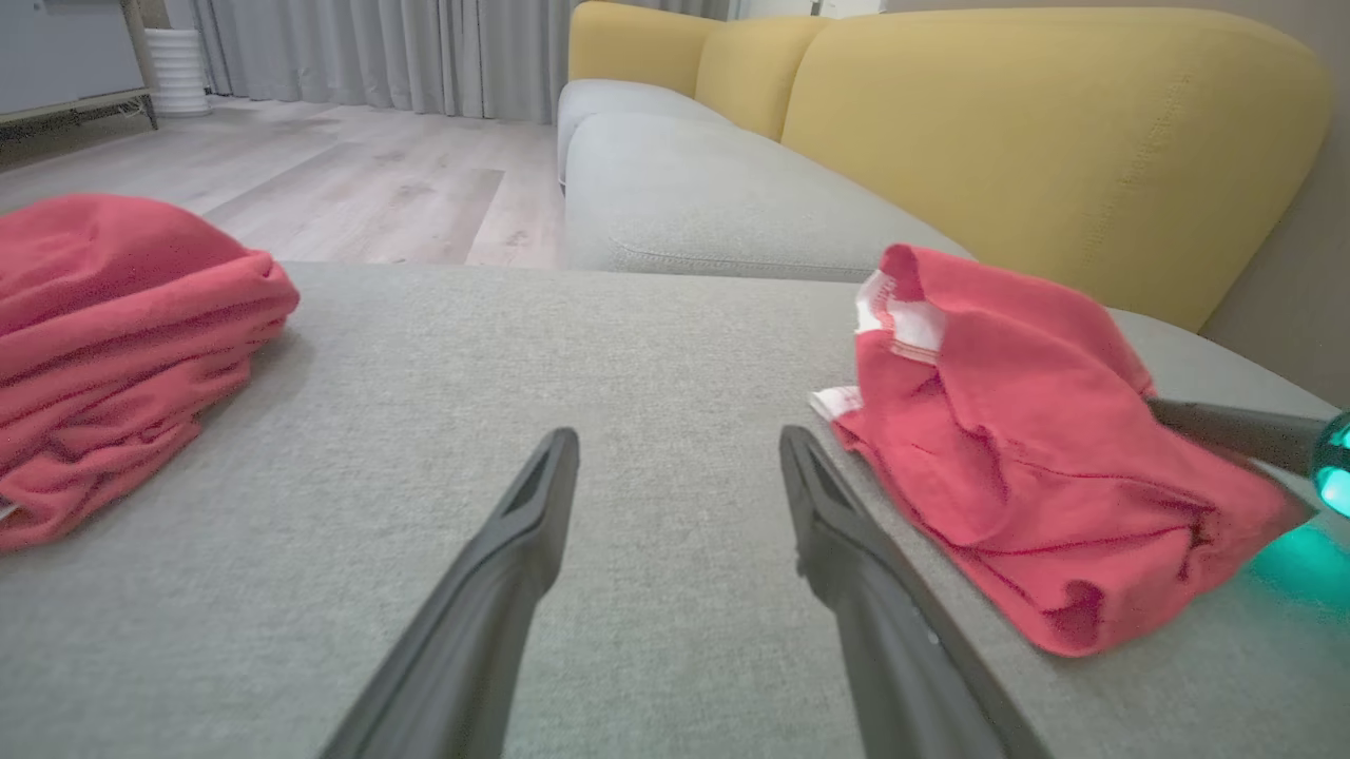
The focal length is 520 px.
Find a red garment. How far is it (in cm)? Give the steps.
Pixel: (1084, 512)
Endpoints: (872, 281), (1190, 598)
Apparent size = √((1190 − 872)² + (598 − 281)²) = 449 px
True size ≈ 16.4 cm
Distance from the camera = focal length × true size ÷ apparent size = 520 × 16.4 ÷ 449 = 19.0 cm
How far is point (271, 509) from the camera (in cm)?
17.0
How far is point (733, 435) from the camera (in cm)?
23.0
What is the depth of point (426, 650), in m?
0.06
